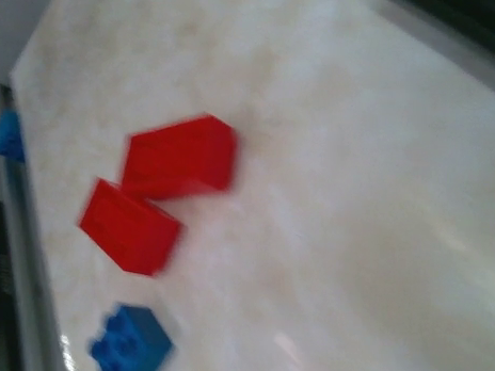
Input: I'm curious how wide the red lego seen at (184,159) is. Answer in cm. Digits only.
Output: 3.5
Input: What's the depth of the red lego seen at (184,159) in this frame, in cm? Digits only.
Output: 19.5
